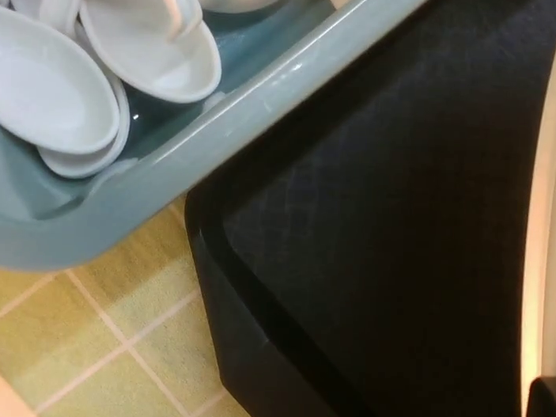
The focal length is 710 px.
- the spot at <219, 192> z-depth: 28.8 cm
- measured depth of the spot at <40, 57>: 26.3 cm
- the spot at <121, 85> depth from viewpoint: 26.9 cm
